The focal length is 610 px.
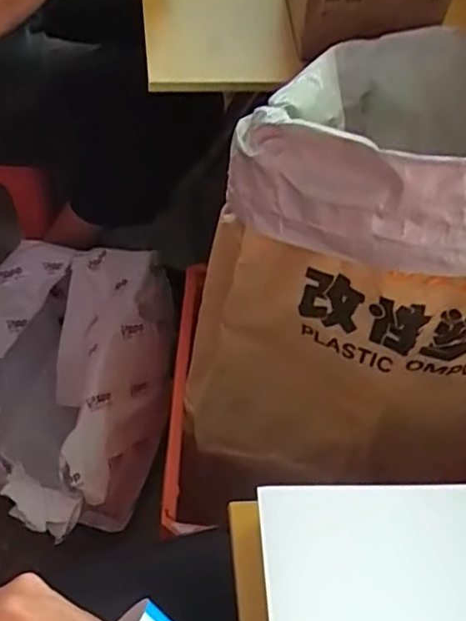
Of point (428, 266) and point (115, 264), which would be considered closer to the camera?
point (428, 266)

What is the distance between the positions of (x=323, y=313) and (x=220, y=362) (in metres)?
0.148

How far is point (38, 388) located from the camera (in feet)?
3.878

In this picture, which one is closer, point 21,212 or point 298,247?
point 298,247

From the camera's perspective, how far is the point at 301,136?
20.34 inches

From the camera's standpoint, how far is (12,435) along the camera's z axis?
1.178 m

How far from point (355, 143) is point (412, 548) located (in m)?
0.287

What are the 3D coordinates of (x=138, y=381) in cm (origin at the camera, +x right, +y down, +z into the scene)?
(-14.4, 10.8, 91.1)

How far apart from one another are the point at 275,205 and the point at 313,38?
0.318 metres

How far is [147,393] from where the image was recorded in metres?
0.932

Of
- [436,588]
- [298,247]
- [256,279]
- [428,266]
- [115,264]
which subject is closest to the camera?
[436,588]

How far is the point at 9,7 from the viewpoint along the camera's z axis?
2.548 ft

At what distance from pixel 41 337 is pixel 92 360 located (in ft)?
1.083

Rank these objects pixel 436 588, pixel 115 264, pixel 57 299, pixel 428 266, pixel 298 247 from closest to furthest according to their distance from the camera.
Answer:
pixel 436 588 → pixel 428 266 → pixel 298 247 → pixel 115 264 → pixel 57 299

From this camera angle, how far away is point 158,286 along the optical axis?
39.91 inches

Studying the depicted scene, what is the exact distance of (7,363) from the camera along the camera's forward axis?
1.163 meters

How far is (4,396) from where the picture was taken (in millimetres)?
1178

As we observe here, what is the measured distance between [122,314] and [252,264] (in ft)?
1.315

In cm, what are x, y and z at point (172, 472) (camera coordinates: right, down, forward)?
(-7.4, 19.6, 71.8)

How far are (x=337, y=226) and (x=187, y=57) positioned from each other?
1.841ft

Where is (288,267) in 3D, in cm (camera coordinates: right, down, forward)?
(5.0, -3.9, 58.2)

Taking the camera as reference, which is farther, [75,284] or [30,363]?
[30,363]

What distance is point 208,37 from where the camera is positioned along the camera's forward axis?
0.937 m
